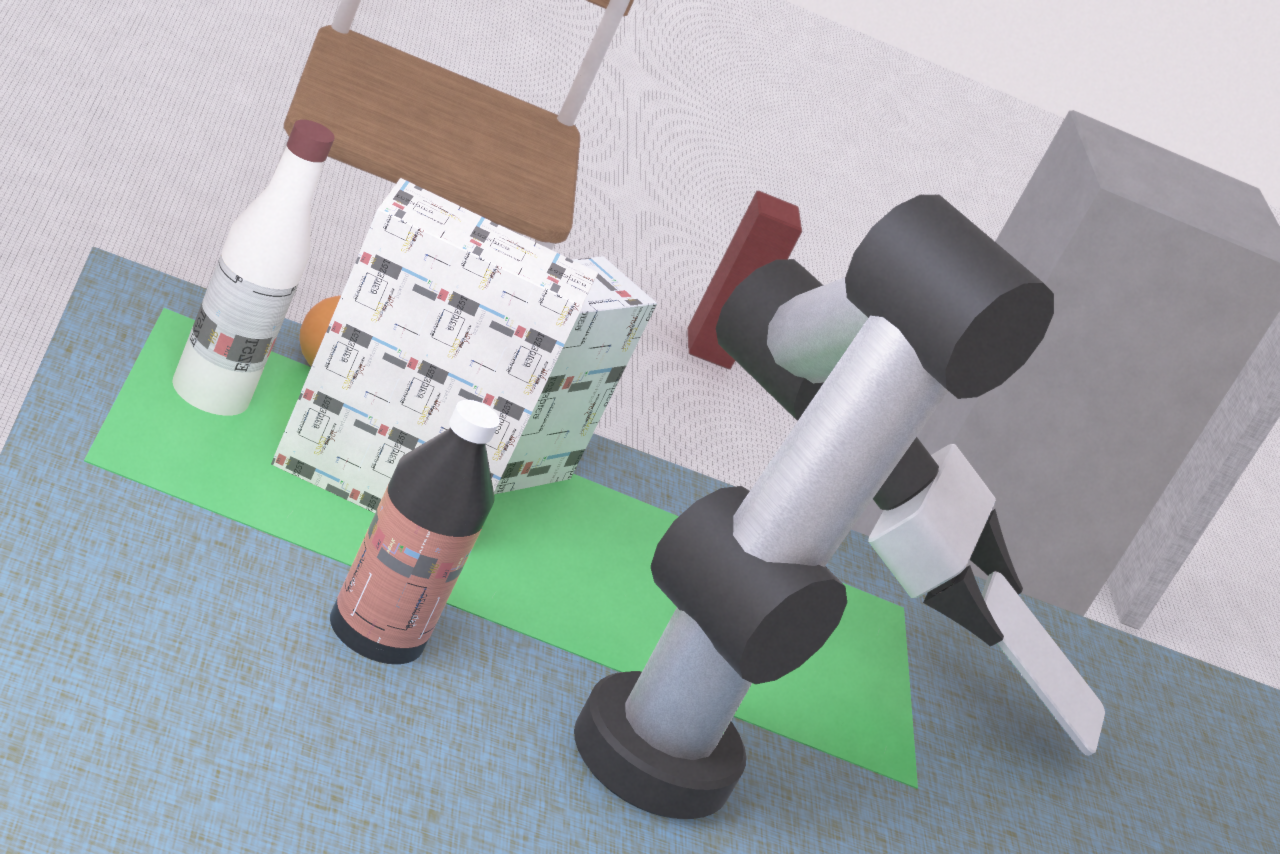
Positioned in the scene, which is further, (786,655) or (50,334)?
(50,334)

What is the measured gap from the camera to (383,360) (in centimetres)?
170.2

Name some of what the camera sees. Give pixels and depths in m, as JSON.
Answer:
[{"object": "box", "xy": [429, 343], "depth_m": 1.690}]

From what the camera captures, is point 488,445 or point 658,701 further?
point 488,445

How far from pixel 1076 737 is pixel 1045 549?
135.0cm

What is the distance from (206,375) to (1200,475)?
8.748 ft

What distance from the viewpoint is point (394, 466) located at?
173.8 centimetres

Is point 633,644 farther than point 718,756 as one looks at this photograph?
Yes

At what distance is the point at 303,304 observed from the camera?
392.7 cm

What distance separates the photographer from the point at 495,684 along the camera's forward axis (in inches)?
64.91

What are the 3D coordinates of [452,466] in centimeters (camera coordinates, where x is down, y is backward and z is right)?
(2.6, -155.4, -12.2)

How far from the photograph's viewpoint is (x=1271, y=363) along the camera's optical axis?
13.111 feet

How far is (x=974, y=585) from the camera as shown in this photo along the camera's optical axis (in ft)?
5.927

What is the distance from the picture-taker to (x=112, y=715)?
1.458 m

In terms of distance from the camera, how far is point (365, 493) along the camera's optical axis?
175.2 centimetres

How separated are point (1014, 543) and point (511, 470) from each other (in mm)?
1458

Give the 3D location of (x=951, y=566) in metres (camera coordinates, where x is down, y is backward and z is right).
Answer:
(0.104, -1.782, 0.232)

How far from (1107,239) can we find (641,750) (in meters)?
1.535
